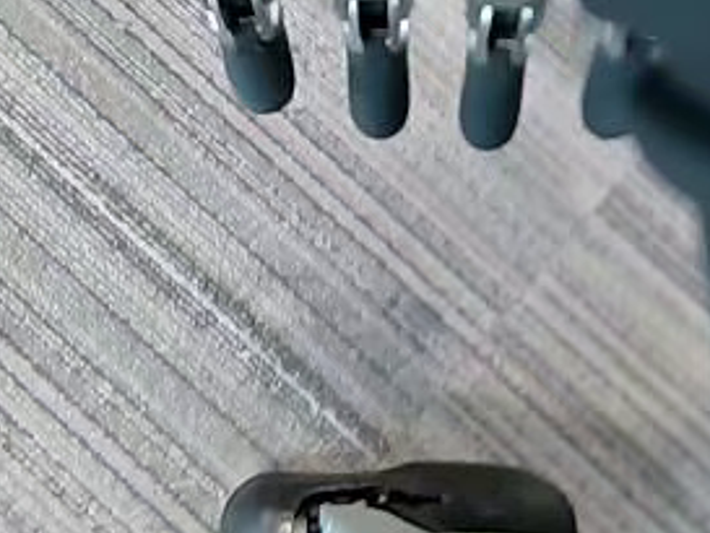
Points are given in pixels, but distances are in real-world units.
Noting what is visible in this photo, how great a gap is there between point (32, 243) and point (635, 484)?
0.344m

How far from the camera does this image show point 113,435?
17.67 inches

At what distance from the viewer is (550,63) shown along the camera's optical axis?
456 mm

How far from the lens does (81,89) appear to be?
480 mm

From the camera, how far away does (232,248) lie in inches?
18.08

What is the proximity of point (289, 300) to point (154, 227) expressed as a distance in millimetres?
82

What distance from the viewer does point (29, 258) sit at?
0.467 metres

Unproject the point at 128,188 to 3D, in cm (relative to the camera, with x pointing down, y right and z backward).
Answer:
(-4.3, -11.9, -47.0)

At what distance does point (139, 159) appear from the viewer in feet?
1.548

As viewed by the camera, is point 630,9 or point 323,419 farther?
point 323,419

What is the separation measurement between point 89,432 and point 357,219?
0.173 metres

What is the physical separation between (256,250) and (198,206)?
0.130 ft

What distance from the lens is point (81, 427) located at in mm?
450

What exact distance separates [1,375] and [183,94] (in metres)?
0.173

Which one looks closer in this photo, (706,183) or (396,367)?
(706,183)

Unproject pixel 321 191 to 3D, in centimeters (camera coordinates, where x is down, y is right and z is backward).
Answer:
(-4.2, -1.8, -45.9)

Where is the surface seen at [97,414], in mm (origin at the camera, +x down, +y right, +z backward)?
(76, -128, -451)

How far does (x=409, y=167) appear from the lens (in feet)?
1.496

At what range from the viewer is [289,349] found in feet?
1.469

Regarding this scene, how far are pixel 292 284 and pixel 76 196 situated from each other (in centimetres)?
12.4
